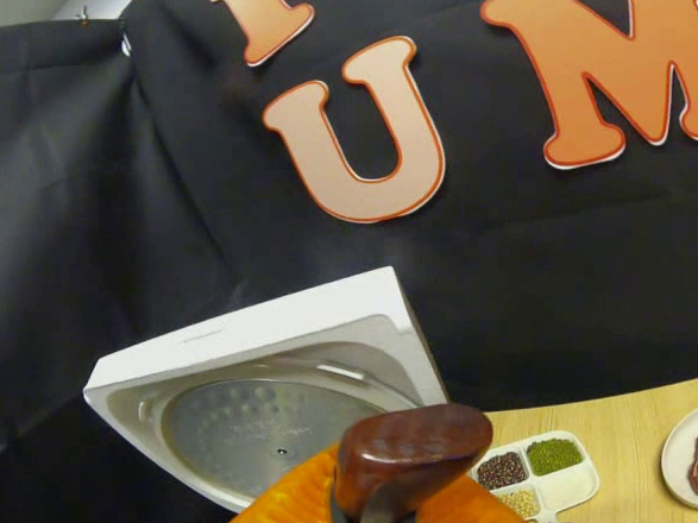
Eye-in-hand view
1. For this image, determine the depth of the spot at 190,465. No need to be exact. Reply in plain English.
In this image, the depth of the spot at 190,465 is roughly 9 in.
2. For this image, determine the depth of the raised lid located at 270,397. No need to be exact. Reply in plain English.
In this image, the depth of the raised lid located at 270,397 is roughly 8 in.
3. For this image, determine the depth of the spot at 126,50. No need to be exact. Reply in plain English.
In this image, the depth of the spot at 126,50 is roughly 29 in.
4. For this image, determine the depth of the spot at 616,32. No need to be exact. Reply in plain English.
In this image, the depth of the spot at 616,32 is roughly 13 in.
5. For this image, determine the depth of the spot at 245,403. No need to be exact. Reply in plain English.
In this image, the depth of the spot at 245,403 is roughly 8 in.
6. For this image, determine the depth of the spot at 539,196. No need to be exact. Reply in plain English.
In this image, the depth of the spot at 539,196 is roughly 20 in.
